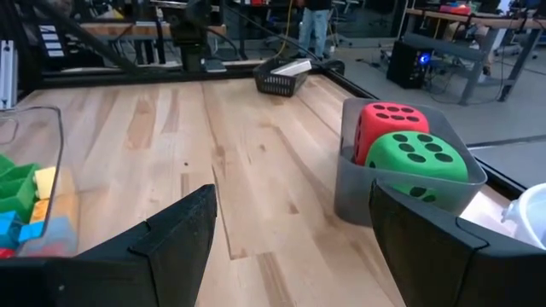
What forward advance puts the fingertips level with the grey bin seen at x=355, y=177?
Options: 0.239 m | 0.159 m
0.159 m
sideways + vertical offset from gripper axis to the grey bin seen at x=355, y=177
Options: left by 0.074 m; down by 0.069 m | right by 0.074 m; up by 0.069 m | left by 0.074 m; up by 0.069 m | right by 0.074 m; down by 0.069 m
right by 0.074 m; down by 0.069 m
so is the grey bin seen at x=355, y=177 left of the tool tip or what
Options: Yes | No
No
